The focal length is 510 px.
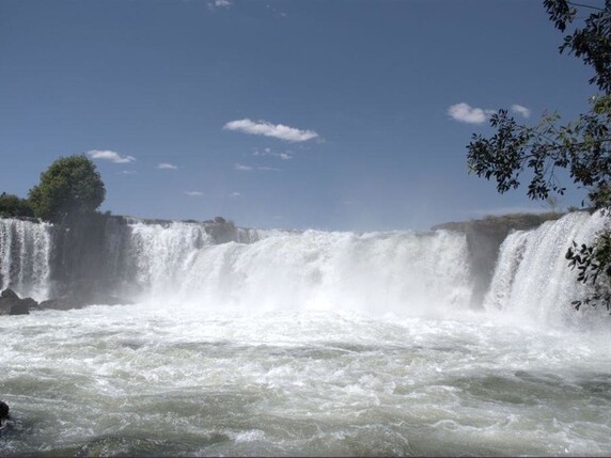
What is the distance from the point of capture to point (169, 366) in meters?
11.5

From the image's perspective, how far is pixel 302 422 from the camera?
7.65m

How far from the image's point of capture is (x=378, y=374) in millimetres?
10723

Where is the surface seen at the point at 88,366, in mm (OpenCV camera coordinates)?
(-4867, 3086, 11401)

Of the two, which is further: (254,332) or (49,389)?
(254,332)

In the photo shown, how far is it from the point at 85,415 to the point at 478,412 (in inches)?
243

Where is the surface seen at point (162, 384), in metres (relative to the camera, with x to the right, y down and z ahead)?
(-2.78, 3.04, 9.91)

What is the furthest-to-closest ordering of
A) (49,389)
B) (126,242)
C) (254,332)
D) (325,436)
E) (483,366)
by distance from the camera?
(126,242) > (254,332) > (483,366) > (49,389) > (325,436)

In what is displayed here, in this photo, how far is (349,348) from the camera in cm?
1359

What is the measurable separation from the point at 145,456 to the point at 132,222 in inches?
1193

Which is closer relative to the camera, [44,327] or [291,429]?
[291,429]

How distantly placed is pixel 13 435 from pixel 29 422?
54 cm

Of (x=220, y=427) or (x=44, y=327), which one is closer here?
(x=220, y=427)

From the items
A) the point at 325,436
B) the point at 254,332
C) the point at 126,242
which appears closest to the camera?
the point at 325,436

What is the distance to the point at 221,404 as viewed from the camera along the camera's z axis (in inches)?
337

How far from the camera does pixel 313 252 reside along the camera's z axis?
2762 cm

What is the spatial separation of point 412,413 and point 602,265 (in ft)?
13.5

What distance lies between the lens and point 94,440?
6830 mm

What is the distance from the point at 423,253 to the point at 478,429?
1854cm

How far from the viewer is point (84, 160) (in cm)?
3985

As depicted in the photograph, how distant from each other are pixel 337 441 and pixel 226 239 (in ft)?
94.2

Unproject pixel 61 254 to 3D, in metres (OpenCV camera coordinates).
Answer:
(-15.88, 1.67, 33.13)

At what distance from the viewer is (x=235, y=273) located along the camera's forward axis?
28.8m
